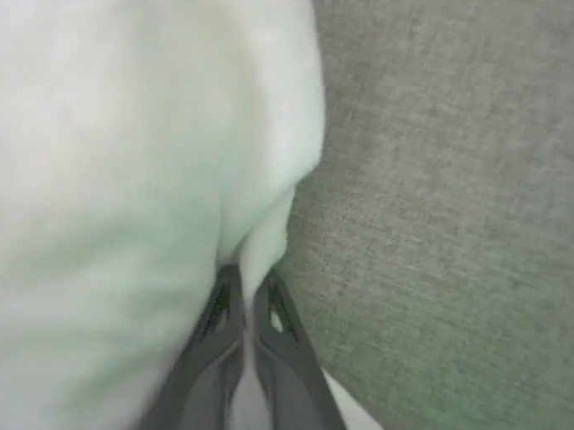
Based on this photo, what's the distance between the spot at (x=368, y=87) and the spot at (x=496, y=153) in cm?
approx 3 centimeters
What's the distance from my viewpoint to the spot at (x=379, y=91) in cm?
Its depth is about 11 centimeters.
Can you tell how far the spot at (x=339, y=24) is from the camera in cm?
11 centimeters from the camera.
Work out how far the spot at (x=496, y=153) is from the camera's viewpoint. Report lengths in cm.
That's 10 centimeters.
